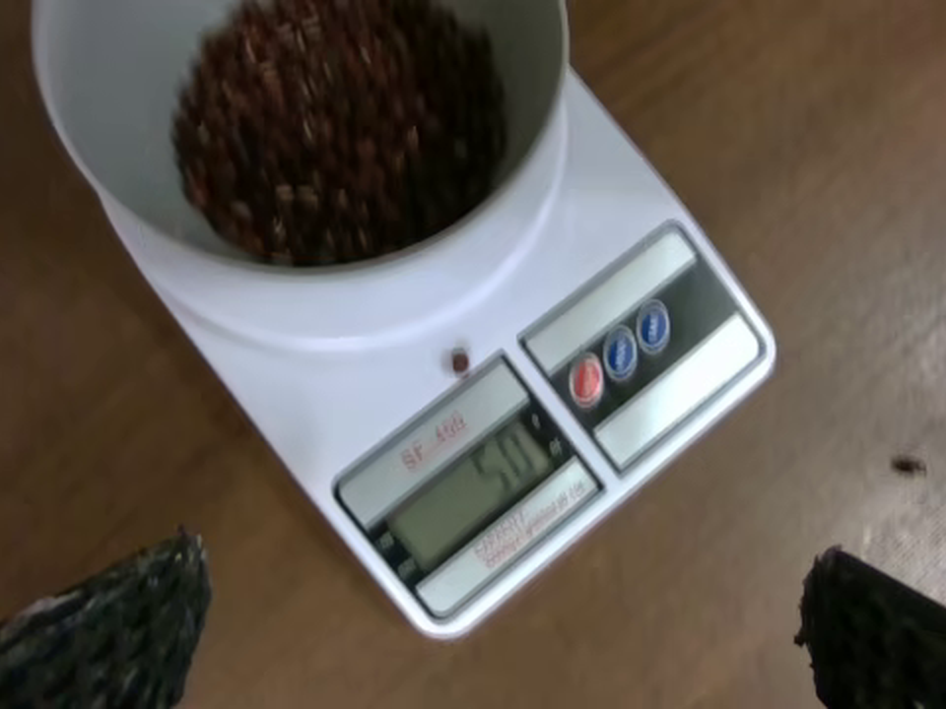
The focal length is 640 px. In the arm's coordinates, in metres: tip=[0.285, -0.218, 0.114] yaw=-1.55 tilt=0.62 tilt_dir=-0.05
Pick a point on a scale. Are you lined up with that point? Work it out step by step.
Scale: pixel (462, 471)
Going straight down, the gripper lands at: (494, 519)
Offset right in the image ~ -0.011 m
Offset up in the image ~ 0.015 m
Image right, in the arm's axes = (cos(yaw), sin(yaw)) = (cos(-1.55), sin(-1.55)) = (0.021, -1.000)
Image up, in the arm's axes = (-sin(yaw), cos(yaw)) = (1.000, 0.021)
Move = offset right * image right + offset up * image up = -0.011 * (0.021, -1.000) + 0.015 * (1.000, 0.021) = (0.015, 0.011) m
New position = tip + move = (0.285, -0.218) + (0.015, 0.011) = (0.300, -0.207) m
Distance to move = sqrt(0.015**2 + 0.011**2) = 0.019 m
Lined up (within 0.02 m)? 0.019 < 0.02, so yes
